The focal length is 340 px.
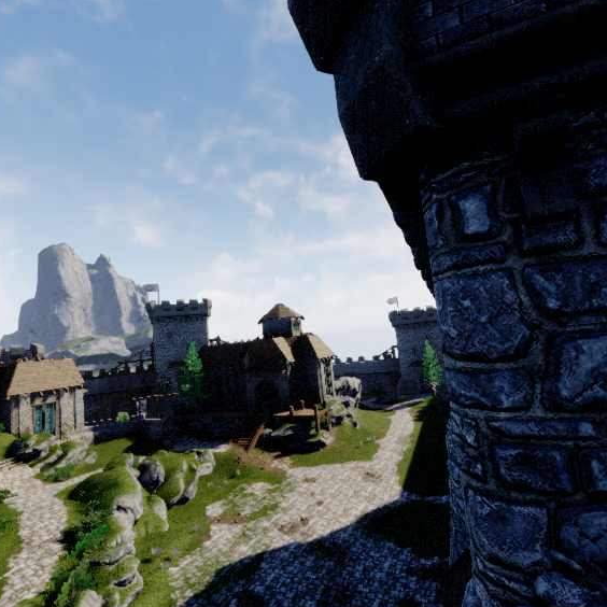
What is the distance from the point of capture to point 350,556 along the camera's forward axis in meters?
19.2

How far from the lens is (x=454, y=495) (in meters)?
10.2

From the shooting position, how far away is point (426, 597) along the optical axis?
15749 mm

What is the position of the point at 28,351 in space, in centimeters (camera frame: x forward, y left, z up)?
(5698, 4415, -779)

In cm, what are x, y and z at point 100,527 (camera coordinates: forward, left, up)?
(1987, 1150, -1279)

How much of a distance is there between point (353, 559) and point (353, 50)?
23034 millimetres

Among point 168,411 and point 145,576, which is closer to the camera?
point 145,576

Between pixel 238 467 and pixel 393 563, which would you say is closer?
pixel 393 563

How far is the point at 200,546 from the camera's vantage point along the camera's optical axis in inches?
853

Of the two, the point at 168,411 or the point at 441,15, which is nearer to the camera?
the point at 441,15

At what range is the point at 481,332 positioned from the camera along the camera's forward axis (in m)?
2.88

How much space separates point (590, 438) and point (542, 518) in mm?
722

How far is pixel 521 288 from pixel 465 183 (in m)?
1.03

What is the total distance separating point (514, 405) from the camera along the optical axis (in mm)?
2726

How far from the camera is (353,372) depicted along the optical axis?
257 ft

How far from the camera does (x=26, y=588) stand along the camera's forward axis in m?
16.2

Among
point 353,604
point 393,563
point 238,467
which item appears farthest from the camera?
point 238,467

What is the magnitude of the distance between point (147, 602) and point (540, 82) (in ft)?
76.5

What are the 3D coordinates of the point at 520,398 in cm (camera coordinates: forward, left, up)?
(271, -176, -77)

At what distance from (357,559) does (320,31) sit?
2319 centimetres

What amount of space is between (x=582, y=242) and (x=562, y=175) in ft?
1.78

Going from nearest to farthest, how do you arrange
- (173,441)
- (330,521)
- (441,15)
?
(441,15) < (330,521) < (173,441)

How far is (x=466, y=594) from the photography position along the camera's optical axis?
3569 millimetres
